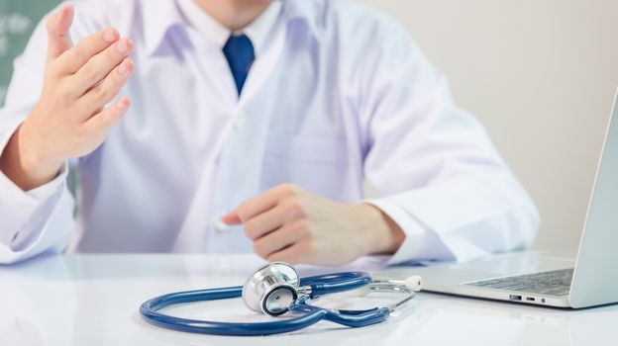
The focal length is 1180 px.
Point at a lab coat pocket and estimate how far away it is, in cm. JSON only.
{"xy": [307, 163], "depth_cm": 158.4}
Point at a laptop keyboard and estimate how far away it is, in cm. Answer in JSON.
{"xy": [532, 283], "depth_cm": 102.6}
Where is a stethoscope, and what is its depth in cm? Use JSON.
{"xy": [282, 300], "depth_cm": 88.6}
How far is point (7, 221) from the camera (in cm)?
121.7
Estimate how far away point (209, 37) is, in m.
1.526
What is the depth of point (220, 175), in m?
1.495
